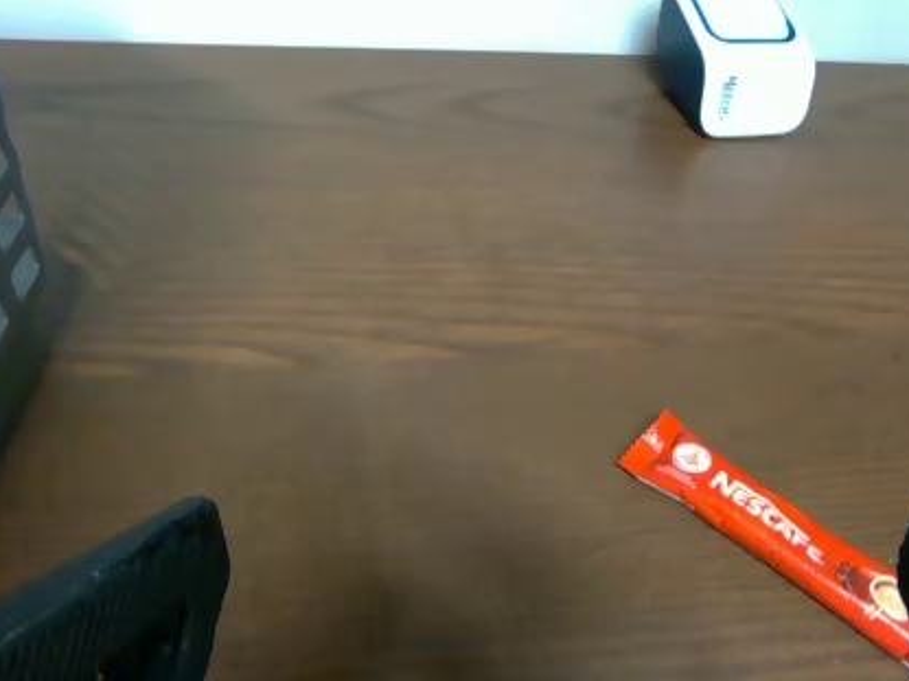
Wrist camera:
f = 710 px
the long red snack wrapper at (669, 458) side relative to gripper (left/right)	Right
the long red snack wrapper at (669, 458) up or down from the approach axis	Down
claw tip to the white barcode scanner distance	0.447 metres
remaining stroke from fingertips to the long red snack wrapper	0.154 metres
